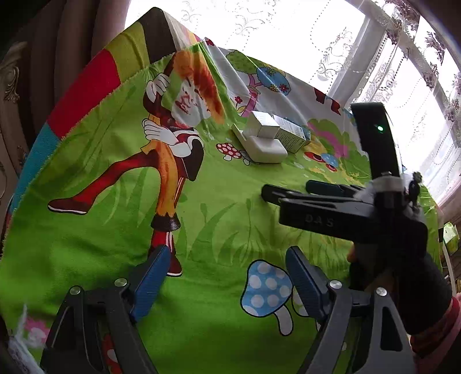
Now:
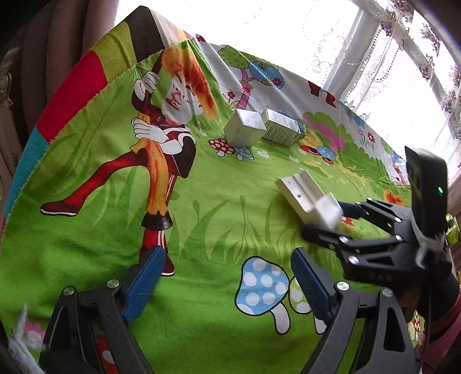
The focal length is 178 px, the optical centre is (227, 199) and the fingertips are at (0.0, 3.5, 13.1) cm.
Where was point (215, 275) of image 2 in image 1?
[221, 276]
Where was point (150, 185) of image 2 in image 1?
[161, 186]
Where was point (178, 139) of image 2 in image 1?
[187, 142]
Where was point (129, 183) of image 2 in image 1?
[140, 184]
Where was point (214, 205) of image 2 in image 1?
[221, 208]
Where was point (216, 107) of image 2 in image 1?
[224, 111]
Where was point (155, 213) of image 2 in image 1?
[164, 215]
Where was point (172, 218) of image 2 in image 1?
[180, 220]
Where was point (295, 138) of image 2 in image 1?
[300, 145]
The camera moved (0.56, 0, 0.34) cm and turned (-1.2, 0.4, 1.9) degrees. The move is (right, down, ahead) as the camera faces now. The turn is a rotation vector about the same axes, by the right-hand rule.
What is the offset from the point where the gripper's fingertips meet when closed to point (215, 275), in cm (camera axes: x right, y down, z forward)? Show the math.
In image 1: (221, 276)
Lens distortion: small
With the camera's turn undone = (221, 276) rotated by (1.2, -0.4, -1.9) degrees = (222, 272)
Disparity in x = 222 - 215 = 7 px, too small to triangulate
Depth ≈ 12.1 cm
Right of the camera ≈ -0.9 cm
Down from the camera ≈ 5.5 cm
From the fingertips = (right, down, depth) - fingertips = (-0.9, 5.5, 12.1) - (0.0, 3.5, 13.1) = (-0.9, 2.0, -1.0) cm
Between the fingers? maybe
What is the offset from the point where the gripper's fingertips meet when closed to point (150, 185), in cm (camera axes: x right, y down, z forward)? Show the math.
In image 1: (161, 186)
Lens distortion: small
With the camera's turn undone = (161, 186) rotated by (1.2, -0.4, -1.9) degrees = (159, 184)
Disparity in x = 159 - 150 = 9 px, too small to triangulate
Depth ≈ 12.7 cm
Right of the camera ≈ -5.9 cm
Down from the camera ≈ -1.1 cm
From the fingertips = (right, down, depth) - fingertips = (-5.9, -1.1, 12.7) - (0.0, 3.5, 13.1) = (-5.9, -4.6, -0.4) cm
Between the fingers? no
